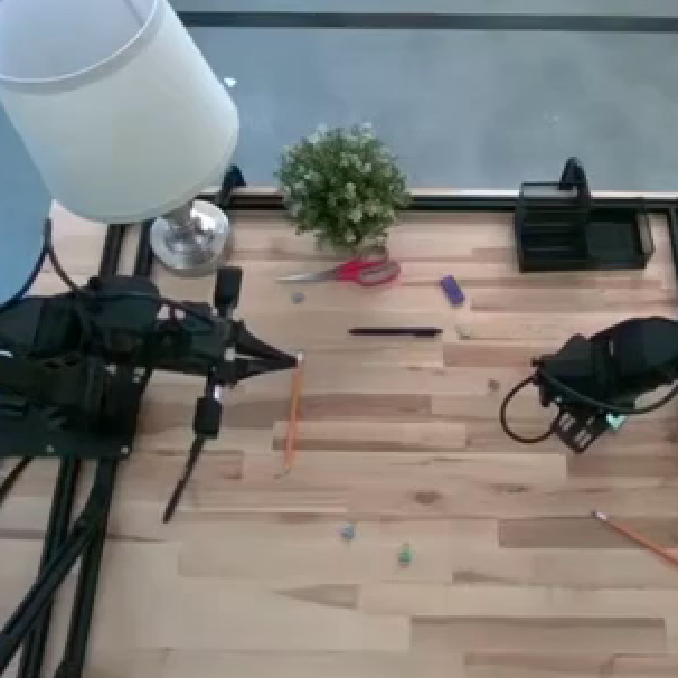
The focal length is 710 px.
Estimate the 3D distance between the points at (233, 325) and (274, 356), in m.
0.06
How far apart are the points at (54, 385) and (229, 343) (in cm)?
26.0
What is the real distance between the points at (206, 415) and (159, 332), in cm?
10.2
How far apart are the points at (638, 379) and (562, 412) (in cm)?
18.2
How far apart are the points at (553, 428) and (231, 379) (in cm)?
42.1
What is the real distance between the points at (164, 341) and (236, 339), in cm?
7.7
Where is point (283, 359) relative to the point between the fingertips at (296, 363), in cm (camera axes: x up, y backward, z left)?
0.6, 1.1, 1.4
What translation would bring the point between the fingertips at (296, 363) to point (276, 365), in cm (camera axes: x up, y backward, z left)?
-0.1, 1.6, 2.0
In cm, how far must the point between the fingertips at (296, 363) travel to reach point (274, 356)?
2.8
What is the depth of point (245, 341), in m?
0.79
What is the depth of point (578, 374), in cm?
82.7
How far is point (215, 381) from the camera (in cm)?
77.6
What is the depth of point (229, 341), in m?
0.80
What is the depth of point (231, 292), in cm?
78.7
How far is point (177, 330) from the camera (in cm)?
76.2
